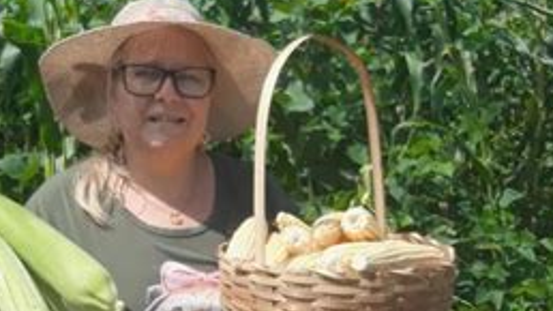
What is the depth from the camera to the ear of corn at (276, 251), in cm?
210.4
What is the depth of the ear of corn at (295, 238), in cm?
215.0
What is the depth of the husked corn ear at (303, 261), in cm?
202.3
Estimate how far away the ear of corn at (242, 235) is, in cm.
206.4
